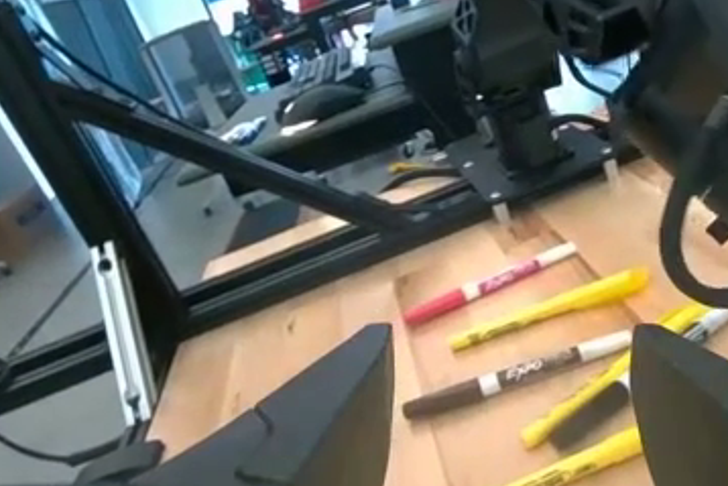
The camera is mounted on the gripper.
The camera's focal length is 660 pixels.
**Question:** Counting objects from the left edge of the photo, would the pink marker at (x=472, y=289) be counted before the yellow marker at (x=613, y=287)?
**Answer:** yes

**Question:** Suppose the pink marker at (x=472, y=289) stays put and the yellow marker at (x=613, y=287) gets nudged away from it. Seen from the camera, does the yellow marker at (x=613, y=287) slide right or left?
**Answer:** right

